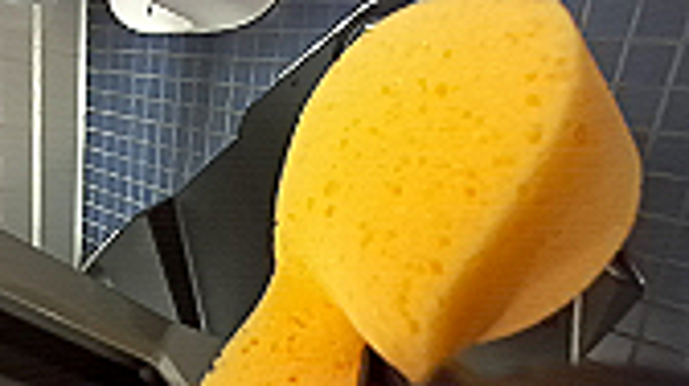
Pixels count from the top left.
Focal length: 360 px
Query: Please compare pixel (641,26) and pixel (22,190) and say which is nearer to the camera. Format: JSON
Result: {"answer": "pixel (641,26)"}
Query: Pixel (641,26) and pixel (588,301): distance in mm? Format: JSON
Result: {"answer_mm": 371}
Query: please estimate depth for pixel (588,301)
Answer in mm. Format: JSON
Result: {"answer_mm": 241}
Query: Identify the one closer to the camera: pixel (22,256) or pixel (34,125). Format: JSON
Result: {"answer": "pixel (22,256)"}
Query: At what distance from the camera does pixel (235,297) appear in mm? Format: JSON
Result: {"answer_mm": 419}
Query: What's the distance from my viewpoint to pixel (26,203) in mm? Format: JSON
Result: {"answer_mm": 943}
